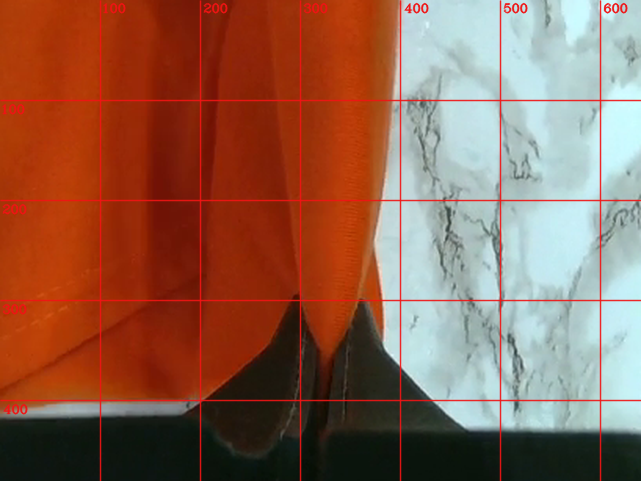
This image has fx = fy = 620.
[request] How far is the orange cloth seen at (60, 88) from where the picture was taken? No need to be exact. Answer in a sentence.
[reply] I'd say 18 centimeters.
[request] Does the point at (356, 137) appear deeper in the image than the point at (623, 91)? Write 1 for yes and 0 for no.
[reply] 0
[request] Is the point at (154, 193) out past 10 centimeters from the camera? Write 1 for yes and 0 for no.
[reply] 1
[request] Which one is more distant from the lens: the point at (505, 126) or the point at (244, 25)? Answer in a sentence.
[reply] The point at (505, 126) sits farther back.
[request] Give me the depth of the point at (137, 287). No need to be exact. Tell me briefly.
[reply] Roughly 19 centimeters from the viewpoint.
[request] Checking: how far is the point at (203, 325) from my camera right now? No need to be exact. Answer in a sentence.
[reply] The depth is 19 centimeters.
